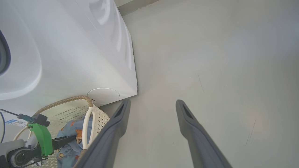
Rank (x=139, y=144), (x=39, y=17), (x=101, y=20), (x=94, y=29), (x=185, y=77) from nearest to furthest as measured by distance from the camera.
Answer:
(x=39, y=17)
(x=94, y=29)
(x=101, y=20)
(x=139, y=144)
(x=185, y=77)

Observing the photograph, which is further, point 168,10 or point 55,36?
point 168,10

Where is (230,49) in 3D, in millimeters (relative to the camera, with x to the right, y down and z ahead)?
(314, -132, 429)

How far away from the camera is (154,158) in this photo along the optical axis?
0.32m

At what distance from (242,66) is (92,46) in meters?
0.46

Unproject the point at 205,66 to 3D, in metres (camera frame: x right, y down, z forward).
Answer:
(0.213, -0.068, 0.427)

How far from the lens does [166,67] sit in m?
0.48

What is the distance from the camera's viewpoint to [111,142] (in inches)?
2.38

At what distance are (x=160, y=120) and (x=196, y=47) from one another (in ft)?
1.12

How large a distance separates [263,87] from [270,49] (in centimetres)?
16.4

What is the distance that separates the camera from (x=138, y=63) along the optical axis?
0.55 metres

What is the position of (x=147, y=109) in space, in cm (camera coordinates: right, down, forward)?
(-0.5, 9.2, 40.9)

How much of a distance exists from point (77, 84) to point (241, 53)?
0.56m

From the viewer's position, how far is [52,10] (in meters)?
0.17

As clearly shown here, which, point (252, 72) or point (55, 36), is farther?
point (252, 72)

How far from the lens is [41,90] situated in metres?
0.32

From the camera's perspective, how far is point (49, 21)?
0.597 ft

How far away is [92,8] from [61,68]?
0.17 meters

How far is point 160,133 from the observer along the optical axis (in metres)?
0.35

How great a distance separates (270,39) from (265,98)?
25.0 centimetres

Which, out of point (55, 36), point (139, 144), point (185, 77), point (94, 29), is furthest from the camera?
point (185, 77)

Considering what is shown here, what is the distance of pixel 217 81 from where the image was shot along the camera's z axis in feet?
1.25

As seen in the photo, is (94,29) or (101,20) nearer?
(94,29)
